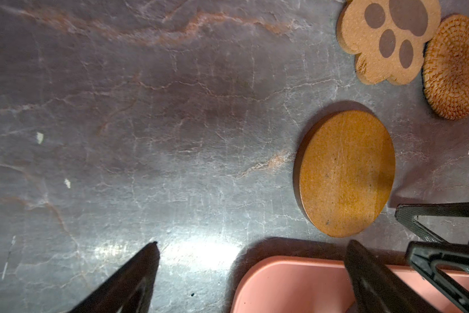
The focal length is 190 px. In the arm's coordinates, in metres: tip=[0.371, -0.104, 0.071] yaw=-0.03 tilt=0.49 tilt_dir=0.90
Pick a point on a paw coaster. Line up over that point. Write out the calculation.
Paw coaster: pixel (391, 14)
Going straight down, the gripper lands at: (226, 204)
Gap right in the image ≈ 0.154 m
Gap up in the image ≈ 0.155 m
Image right, in the arm's axes = (cos(yaw), sin(yaw)) = (cos(-0.03), sin(-0.03)) = (1.000, -0.030)
Image up, in the arm's axes = (-sin(yaw), cos(yaw)) = (0.030, 1.000)
Move = gap right × image right + gap up × image up = 0.154 × (1.000, -0.030) + 0.155 × (0.030, 1.000) = (0.159, 0.150) m
Goal = tip + move = (0.371, -0.104) + (0.159, 0.150) = (0.530, 0.046) m
Length of the move = √(0.159² + 0.150²) = 0.219 m
Lined up before the move (within 0.02 m)? 0.219 ≥ 0.02, so no
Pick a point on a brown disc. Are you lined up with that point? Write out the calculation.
Brown disc: pixel (455, 55)
Going straight down, the gripper lands at: (226, 204)
Gap right in the image ≈ 0.256 m
Gap up in the image ≈ 0.131 m
Image right, in the arm's axes = (cos(yaw), sin(yaw)) = (cos(-0.03), sin(-0.03)) = (1.000, -0.030)
Image up, in the arm's axes = (-sin(yaw), cos(yaw)) = (0.030, 1.000)
Move = gap right × image right + gap up × image up = 0.256 × (1.000, -0.030) + 0.131 × (0.030, 1.000) = (0.260, 0.123) m
Goal = tip + move = (0.371, -0.104) + (0.260, 0.123) = (0.631, 0.019) m
Length of the move = √(0.260² + 0.123²) = 0.288 m
Lined up (within 0.02 m)? 0.288 ≥ 0.02, so no
